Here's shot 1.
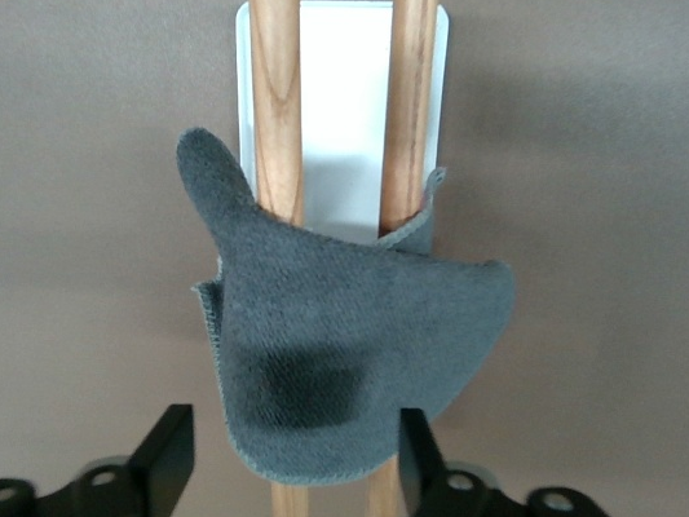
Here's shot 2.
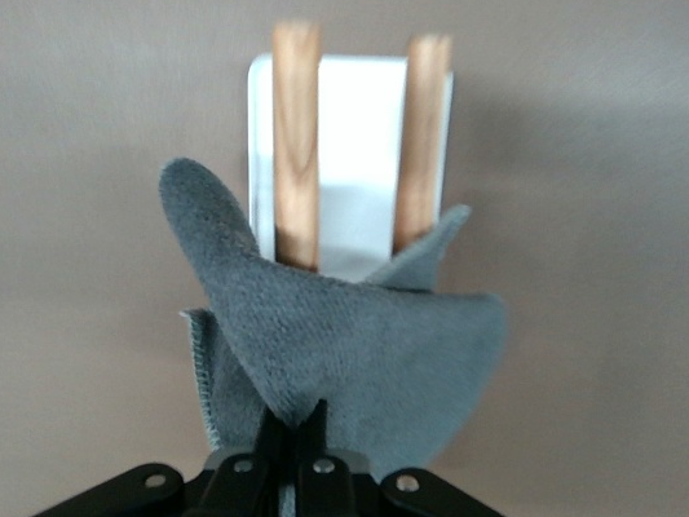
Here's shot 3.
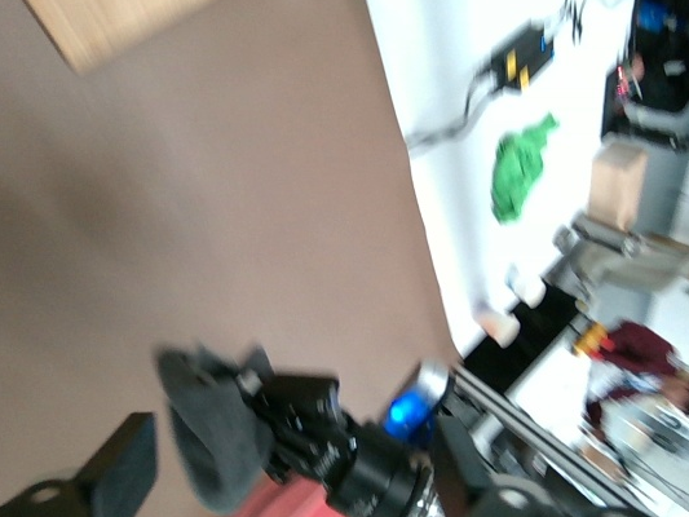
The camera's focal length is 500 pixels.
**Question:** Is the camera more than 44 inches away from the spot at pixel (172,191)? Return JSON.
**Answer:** {"value": false}

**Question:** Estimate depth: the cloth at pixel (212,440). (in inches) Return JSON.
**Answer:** {"value_in": 12}

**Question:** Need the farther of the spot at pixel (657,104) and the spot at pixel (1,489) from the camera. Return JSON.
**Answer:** {"value": "spot at pixel (657,104)"}

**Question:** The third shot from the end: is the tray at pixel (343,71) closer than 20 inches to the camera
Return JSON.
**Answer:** {"value": true}

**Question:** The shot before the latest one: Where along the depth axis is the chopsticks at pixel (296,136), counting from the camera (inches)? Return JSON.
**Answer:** {"value_in": 6}

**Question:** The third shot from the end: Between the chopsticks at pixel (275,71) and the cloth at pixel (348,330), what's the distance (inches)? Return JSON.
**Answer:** {"value_in": 3}

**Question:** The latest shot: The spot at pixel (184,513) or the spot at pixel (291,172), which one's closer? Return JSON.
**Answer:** {"value": "spot at pixel (291,172)"}

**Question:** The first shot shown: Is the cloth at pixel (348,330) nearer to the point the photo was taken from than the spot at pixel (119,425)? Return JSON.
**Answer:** {"value": true}

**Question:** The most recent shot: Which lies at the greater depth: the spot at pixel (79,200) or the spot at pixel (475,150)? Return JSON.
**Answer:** {"value": "spot at pixel (475,150)"}

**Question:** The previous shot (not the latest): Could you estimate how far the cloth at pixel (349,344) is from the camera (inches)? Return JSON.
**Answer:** {"value_in": 6}

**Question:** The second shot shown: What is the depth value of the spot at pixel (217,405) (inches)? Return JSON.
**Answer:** {"value_in": 6}

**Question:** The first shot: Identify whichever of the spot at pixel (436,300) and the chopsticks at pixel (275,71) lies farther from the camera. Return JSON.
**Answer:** {"value": "spot at pixel (436,300)"}

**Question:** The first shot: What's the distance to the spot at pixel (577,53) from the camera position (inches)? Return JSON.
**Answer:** {"value_in": 10}

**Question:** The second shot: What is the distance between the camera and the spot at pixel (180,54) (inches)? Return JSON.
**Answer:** {"value_in": 10}

